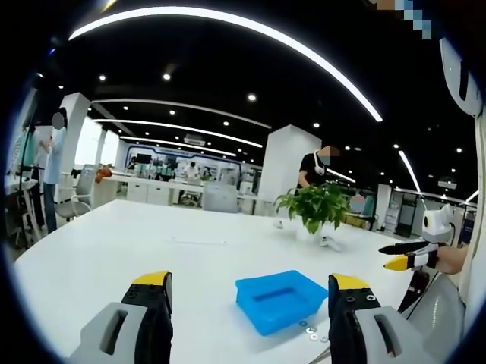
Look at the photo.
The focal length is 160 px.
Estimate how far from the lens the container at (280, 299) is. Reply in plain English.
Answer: The camera is 30.5 cm from the container at (280, 299).
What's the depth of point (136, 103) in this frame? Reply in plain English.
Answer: 262.2 cm or so.
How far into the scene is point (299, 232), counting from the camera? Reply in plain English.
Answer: Around 84.2 cm.
